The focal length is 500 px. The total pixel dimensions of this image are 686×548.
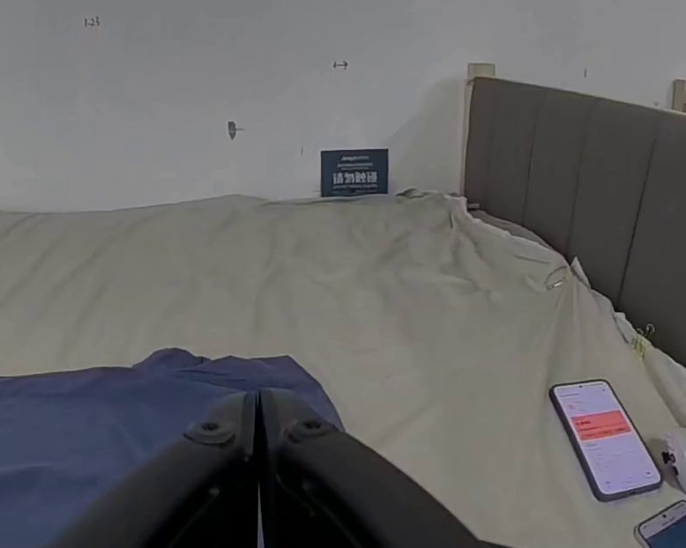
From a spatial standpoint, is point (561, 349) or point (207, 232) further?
point (207, 232)

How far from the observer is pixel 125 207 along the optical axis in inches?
46.20

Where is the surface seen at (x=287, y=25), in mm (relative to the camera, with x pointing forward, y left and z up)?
(1072, 122, 583)

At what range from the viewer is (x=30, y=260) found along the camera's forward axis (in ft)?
2.64

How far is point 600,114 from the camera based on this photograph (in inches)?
26.98

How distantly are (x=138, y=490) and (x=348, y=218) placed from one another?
100.8cm

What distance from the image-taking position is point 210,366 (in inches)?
21.33

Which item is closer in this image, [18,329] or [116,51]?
[18,329]

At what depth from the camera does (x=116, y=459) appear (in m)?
0.44

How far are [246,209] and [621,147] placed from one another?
2.600ft

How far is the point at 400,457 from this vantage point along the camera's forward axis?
0.48 meters

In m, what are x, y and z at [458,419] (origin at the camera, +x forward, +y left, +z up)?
(0.522, -0.124, -0.157)

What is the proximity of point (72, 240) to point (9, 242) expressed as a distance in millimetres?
142

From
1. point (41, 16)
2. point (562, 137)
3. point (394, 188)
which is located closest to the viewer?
point (562, 137)

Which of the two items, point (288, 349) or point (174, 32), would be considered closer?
point (288, 349)

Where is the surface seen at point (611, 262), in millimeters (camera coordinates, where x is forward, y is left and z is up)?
(682, -396, 3)

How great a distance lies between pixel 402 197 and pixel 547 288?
55.3 cm

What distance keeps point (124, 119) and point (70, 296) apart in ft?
1.87

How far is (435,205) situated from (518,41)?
536mm

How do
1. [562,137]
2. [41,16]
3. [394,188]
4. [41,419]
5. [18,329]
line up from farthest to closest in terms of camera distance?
[394,188], [41,16], [562,137], [18,329], [41,419]

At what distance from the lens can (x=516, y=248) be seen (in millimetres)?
857

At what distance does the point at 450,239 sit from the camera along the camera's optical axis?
0.93 m

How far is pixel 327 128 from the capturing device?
120.0cm
